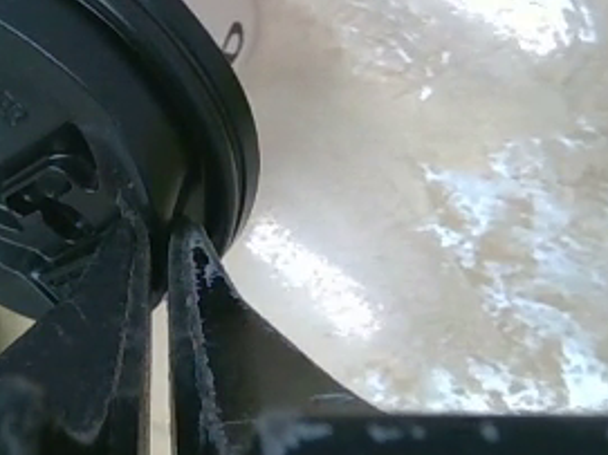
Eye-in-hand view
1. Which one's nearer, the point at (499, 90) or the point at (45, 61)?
point at (45, 61)
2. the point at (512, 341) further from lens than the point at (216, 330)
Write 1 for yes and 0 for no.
1
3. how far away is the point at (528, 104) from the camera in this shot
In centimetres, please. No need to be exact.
34
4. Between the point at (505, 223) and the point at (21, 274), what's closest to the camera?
point at (21, 274)
